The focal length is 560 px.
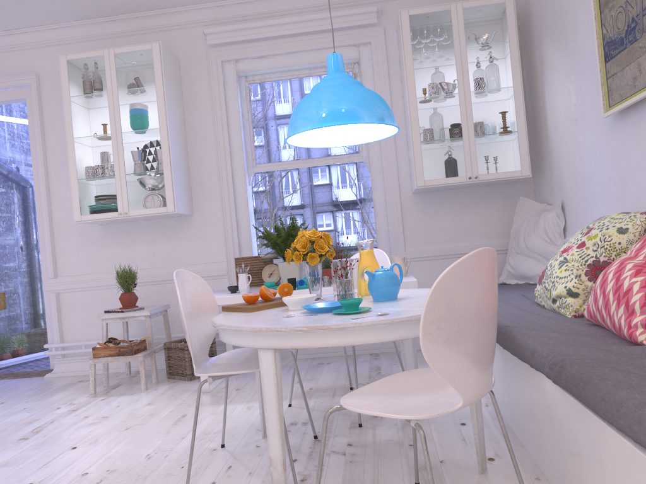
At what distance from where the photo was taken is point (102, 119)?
14.0ft

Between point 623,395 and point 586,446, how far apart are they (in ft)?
1.03

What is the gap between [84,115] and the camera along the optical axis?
4295 millimetres

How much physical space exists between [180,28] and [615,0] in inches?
131

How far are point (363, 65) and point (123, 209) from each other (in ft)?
7.23

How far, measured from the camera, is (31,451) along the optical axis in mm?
2786

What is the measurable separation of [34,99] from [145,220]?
1.41 m

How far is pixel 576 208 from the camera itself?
3.51m

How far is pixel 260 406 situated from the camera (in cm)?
265

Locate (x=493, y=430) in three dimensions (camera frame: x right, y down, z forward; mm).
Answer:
(755, 836, 2475)

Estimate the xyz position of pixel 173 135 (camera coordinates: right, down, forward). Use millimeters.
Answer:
(-1158, -826, 4323)

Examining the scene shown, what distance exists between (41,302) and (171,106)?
8.91ft

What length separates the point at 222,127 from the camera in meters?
4.59

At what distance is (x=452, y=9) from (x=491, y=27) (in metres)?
0.31

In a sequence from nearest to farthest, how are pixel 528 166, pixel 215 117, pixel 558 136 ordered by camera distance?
pixel 558 136, pixel 528 166, pixel 215 117

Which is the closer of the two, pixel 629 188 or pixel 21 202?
pixel 629 188

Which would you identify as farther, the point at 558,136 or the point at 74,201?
the point at 74,201

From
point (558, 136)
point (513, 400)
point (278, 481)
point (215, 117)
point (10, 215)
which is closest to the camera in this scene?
point (278, 481)

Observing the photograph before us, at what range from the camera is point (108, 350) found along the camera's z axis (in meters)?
3.87

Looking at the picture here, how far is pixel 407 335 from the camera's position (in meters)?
1.86

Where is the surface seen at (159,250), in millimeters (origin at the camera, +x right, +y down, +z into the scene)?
(-1361, 71, 4652)

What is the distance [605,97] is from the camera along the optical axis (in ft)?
9.14

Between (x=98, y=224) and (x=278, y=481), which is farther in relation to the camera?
(x=98, y=224)
